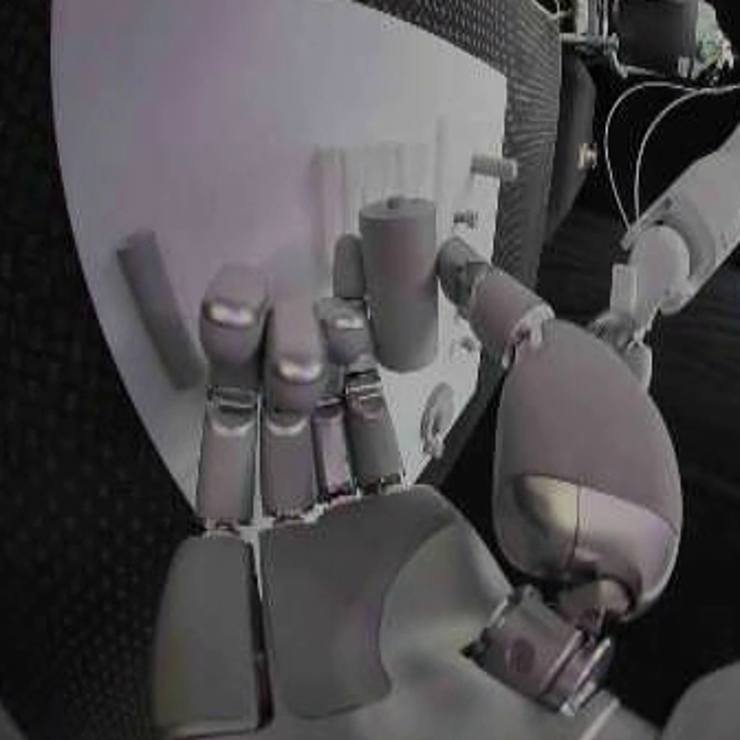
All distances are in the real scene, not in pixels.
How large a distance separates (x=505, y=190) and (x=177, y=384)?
0.382 meters

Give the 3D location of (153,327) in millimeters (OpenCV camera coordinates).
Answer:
(-87, -11, 102)

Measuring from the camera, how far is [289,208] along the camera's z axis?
129 millimetres

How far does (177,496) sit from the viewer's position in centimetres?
13.4

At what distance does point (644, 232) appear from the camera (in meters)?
0.244

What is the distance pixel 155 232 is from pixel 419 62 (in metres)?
0.176

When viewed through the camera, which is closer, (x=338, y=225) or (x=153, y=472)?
(x=153, y=472)

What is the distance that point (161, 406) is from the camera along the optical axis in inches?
4.48

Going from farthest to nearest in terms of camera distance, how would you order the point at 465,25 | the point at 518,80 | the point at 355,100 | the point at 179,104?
1. the point at 518,80
2. the point at 465,25
3. the point at 355,100
4. the point at 179,104

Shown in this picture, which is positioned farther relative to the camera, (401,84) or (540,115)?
(540,115)

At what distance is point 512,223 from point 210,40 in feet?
1.370

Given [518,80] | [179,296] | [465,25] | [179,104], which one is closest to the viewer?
[179,104]

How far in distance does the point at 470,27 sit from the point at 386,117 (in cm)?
14.0

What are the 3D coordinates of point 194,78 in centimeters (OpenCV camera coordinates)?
(-6.9, -8.2, 7.7)

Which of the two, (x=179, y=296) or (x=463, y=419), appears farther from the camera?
(x=463, y=419)

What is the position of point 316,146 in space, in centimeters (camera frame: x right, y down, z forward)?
(-2.8, -8.5, 12.5)

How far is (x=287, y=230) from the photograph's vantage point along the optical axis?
0.434 ft

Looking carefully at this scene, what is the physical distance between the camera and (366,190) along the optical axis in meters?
0.158

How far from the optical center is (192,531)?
0.144 meters

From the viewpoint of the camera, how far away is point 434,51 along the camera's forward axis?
15.4 cm

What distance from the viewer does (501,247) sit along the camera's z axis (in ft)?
1.204

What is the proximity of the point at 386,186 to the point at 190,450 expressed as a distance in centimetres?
16.2

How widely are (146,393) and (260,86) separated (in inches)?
4.42
